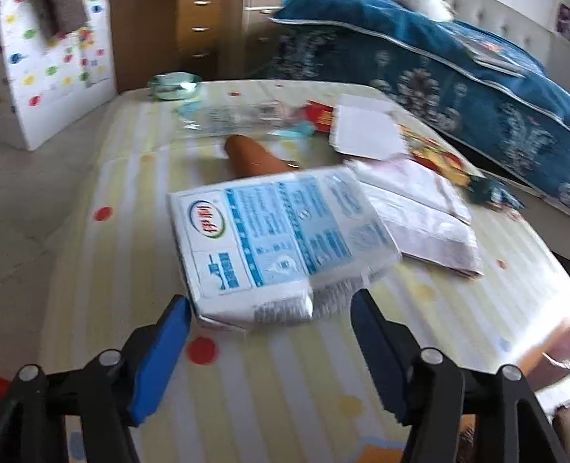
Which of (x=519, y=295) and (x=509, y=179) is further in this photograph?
(x=509, y=179)

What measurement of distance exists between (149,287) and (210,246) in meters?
0.06

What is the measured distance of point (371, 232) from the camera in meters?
0.15

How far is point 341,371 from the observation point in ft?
0.45

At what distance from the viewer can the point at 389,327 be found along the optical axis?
8.7 centimetres

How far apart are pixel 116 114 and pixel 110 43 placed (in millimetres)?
1332

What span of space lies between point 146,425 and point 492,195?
0.34m

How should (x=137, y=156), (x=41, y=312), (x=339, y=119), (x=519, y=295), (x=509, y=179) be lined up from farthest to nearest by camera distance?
(x=509, y=179) > (x=41, y=312) > (x=339, y=119) > (x=137, y=156) > (x=519, y=295)

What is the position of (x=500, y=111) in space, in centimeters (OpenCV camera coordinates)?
(48.5, -26.2, 49.8)

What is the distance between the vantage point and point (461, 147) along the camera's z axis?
2.012 ft

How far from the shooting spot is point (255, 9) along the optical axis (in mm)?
1320

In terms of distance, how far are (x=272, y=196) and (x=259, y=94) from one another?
0.943 ft

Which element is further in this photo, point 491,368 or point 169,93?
point 169,93

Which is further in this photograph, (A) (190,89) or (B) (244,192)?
(A) (190,89)

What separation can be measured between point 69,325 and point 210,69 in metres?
1.60

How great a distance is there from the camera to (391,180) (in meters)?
0.24

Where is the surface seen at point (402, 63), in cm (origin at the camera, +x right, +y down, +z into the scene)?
(25.2, -35.1, 52.2)

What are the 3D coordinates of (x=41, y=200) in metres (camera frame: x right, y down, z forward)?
(-0.824, -0.103, 0.759)

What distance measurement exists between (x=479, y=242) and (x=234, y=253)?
0.21m

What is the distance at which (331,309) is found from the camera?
14.2 cm

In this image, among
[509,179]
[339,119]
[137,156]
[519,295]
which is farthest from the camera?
[509,179]

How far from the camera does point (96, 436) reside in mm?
43

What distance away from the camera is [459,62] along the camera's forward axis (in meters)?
0.46
